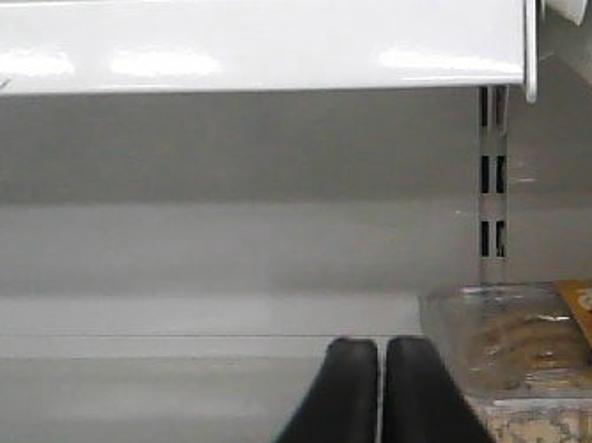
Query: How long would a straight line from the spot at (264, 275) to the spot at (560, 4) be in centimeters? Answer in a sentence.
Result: distance from the spot at (264, 275) to the spot at (560, 4) is roughly 42.6 centimeters
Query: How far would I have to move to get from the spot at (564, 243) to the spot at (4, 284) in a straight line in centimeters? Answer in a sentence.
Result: Taking depth into account, the spot at (564, 243) and the spot at (4, 284) are 42.9 centimeters apart.
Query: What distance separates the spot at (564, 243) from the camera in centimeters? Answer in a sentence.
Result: The depth of the spot at (564, 243) is 61.2 centimeters.
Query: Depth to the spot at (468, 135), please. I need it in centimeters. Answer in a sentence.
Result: The distance from the camera to the spot at (468, 135) comes out to 60.0 centimeters.
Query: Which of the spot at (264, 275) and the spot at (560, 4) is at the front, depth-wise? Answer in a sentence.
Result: In this photo, of the spot at (264, 275) and the spot at (560, 4), the one closer to the camera is the spot at (560, 4).
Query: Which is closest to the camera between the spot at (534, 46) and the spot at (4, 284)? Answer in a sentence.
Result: Of the spot at (534, 46) and the spot at (4, 284), the camera is closer to the spot at (534, 46).
